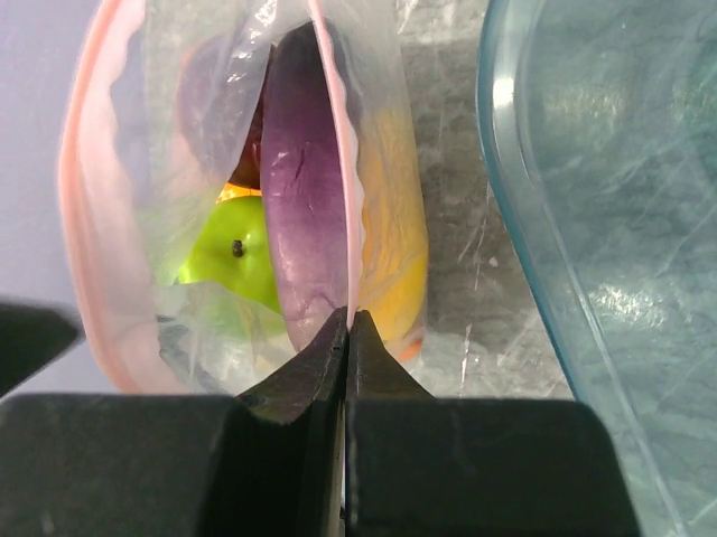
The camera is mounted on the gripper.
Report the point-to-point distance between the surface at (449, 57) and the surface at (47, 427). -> around 9.9 in
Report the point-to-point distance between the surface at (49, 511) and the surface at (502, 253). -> around 9.1 in
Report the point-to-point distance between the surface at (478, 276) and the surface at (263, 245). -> around 4.8 in
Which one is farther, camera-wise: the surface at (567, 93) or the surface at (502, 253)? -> the surface at (502, 253)
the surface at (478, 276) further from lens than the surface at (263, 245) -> yes
